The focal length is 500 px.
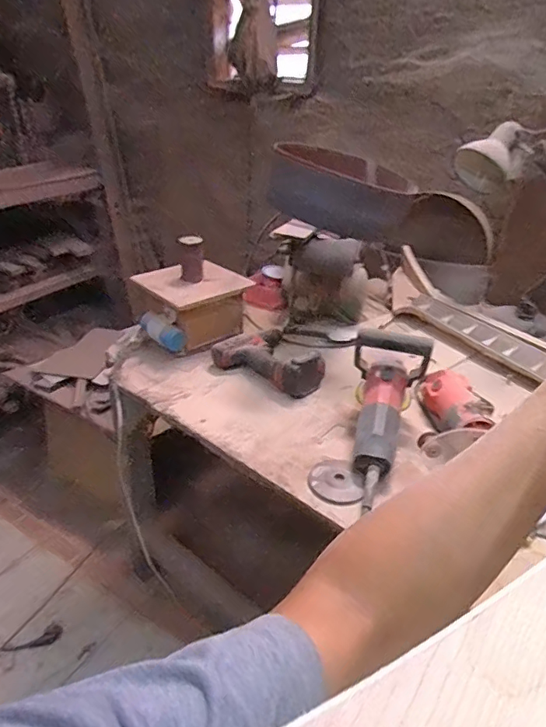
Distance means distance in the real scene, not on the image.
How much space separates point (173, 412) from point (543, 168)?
2.983 ft

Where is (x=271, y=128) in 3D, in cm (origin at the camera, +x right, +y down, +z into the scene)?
(-0.6, -71.4, 151.5)

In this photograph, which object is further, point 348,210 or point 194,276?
point 348,210

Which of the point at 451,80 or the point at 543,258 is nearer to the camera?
the point at 543,258

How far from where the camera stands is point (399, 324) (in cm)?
119.1

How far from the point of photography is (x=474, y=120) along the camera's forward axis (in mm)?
1266

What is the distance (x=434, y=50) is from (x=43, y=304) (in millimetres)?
1618

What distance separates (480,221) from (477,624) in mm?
1309

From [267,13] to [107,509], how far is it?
1523 millimetres

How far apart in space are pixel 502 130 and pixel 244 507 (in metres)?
1.258

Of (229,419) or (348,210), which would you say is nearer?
(229,419)

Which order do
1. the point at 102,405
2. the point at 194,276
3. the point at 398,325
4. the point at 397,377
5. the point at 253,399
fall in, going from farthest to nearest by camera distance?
the point at 102,405, the point at 398,325, the point at 194,276, the point at 253,399, the point at 397,377

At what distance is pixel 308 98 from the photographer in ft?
4.628

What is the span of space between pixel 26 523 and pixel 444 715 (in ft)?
5.503

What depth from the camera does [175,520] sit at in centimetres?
155.7

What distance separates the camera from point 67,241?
192.9 centimetres

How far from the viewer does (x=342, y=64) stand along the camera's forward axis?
1.355 m

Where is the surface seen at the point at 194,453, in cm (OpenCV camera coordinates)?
(-24.3, 27.6, 153.5)

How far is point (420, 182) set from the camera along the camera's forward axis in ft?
4.405

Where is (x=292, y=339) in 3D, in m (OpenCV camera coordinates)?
(0.042, -0.053, 1.108)

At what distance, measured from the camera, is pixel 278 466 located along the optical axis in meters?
0.771

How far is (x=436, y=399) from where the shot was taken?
85.4 cm

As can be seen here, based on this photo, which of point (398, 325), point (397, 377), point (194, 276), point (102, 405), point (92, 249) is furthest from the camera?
point (92, 249)
